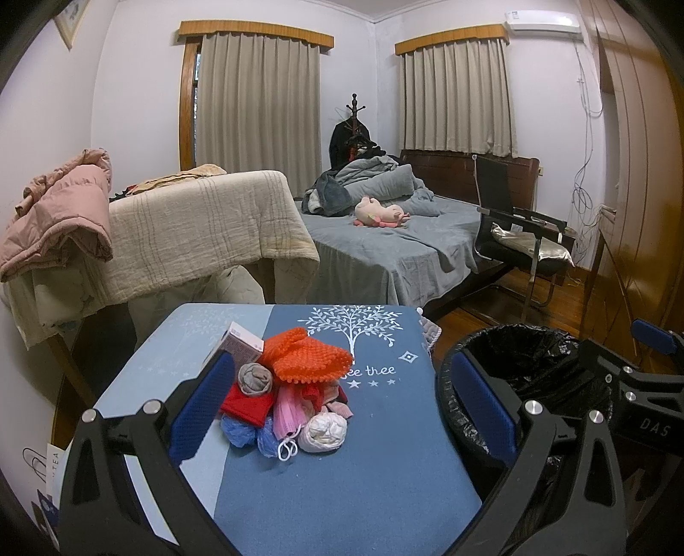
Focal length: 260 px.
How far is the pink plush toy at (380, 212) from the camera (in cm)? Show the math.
Real size ≈ 30.7 cm
Opposite edges: (354, 209), (409, 217)
Size in pixels = √((409 - 354)² + (217 - 209)²) = 56 px
Distance from the camera = focal length × real size / size in pixels = 260 × 30.7 / 56 = 142.5 cm
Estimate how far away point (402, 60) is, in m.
2.48
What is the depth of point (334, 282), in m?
1.27
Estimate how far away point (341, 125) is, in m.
2.89
